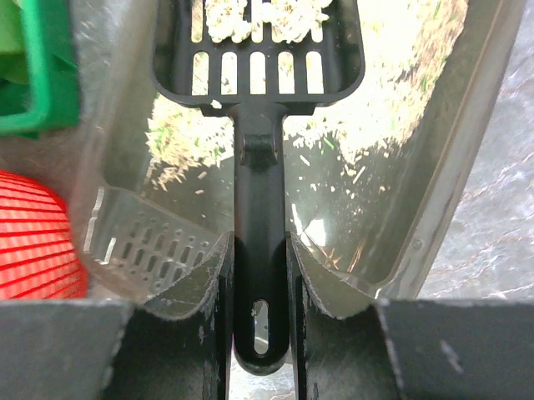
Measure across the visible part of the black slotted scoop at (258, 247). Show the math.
Actual size ≈ 14.3 cm
Opposite edges: (258, 41), (258, 373)
Apparent size = 373 − 41 = 332 px
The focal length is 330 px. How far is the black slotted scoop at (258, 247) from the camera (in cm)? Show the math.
Distance from the camera = focal length × actual size ÷ apparent size = 330 × 14.3 ÷ 332 = 14.2 cm
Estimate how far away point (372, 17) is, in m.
0.28
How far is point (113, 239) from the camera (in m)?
0.23
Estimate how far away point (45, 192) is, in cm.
29.1
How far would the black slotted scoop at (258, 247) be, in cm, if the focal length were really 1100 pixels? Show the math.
Distance from the camera = focal length × actual size ÷ apparent size = 1100 × 14.3 ÷ 332 = 47.4 cm
